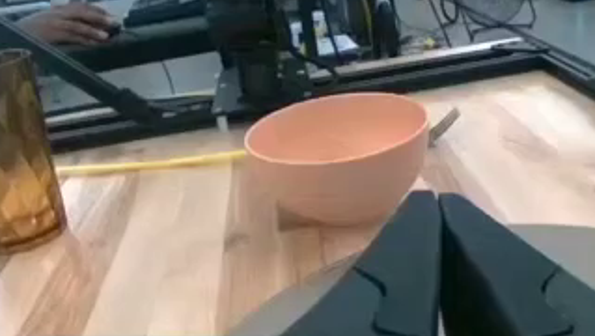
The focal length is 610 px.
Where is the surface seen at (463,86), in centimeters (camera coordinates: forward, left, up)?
(75.0, -21.4, 10.4)

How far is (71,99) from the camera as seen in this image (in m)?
0.881

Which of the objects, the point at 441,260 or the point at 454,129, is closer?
the point at 441,260

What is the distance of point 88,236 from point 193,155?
0.541 feet

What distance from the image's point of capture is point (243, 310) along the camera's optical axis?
1.350 ft

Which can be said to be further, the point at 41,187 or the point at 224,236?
the point at 41,187

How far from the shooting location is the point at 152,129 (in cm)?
76.5

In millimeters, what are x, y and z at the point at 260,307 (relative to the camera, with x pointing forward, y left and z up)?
(408, 22, -89)

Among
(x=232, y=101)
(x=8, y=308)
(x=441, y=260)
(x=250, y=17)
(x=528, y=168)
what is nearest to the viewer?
(x=441, y=260)

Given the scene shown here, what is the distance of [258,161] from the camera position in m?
0.452

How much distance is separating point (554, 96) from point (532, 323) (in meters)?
0.673

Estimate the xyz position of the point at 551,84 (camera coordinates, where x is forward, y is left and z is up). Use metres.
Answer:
(0.702, -0.312, 0.101)

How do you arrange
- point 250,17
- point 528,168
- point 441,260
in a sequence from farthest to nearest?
point 250,17
point 528,168
point 441,260

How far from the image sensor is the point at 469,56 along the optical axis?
0.807 metres

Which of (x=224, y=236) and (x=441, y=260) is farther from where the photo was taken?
(x=224, y=236)

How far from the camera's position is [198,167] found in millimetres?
656

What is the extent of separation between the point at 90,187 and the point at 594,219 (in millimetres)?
484

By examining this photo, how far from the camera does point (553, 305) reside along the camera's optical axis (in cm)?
6.4

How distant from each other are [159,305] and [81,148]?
388 mm

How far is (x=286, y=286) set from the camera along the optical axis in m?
0.426

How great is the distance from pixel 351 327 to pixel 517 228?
40.0cm

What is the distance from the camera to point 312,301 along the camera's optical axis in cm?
40.2

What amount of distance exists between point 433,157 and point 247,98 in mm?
279
